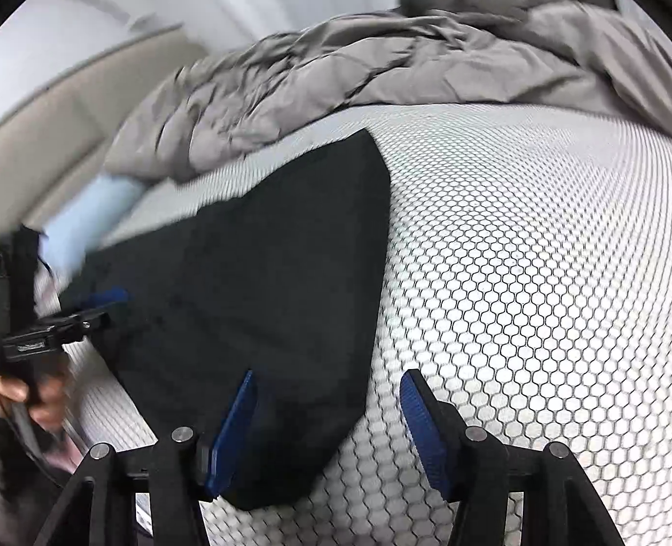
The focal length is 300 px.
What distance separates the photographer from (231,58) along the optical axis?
703 mm

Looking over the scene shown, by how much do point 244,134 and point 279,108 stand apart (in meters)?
0.097

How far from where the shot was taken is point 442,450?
6.4cm

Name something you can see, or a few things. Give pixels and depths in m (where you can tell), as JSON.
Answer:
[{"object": "mattress", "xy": [534, 282]}, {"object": "light blue cloth", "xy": [90, 214], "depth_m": 0.684}, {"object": "beige headboard", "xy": [21, 135]}, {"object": "pants", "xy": [256, 277]}]

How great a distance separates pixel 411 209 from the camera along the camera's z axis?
23.0cm

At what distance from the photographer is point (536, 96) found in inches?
14.10

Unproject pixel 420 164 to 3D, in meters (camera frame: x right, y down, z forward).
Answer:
(0.085, -0.110, 0.281)

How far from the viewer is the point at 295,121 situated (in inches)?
23.72

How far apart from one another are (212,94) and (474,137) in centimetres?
74.1

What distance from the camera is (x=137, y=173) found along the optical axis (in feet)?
2.498

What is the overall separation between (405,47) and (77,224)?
99.0 cm

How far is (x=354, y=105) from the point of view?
57.1 centimetres

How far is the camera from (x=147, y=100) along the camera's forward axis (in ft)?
2.399

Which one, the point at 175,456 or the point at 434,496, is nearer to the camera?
the point at 175,456

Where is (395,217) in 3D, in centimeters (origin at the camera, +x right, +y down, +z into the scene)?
(4.6, -4.4, 22.9)

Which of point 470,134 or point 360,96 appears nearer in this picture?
point 470,134

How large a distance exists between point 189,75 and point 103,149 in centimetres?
72.2

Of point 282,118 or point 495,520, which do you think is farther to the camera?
point 282,118
